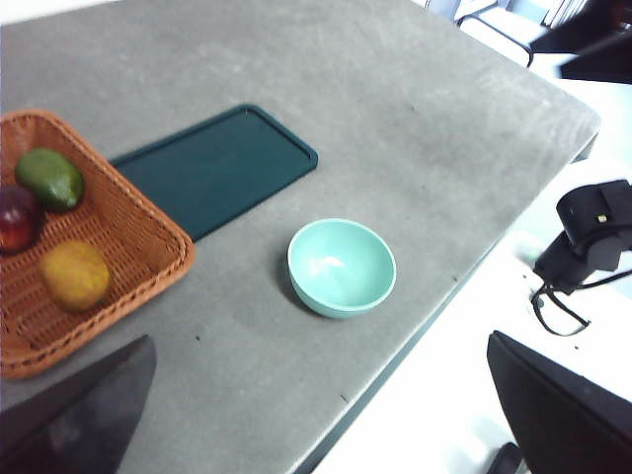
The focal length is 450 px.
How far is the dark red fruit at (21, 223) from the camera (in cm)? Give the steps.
True size ~ 6.4 cm
Opposite edges: (21, 187), (21, 251)
Size in the image = 251 - 187 = 64 px
Depth = focal length * true size / size in the image = 450 * 6.4 / 64 = 45.0 cm
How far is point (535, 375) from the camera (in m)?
0.097
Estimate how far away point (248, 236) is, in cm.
54.9
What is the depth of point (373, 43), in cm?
91.0
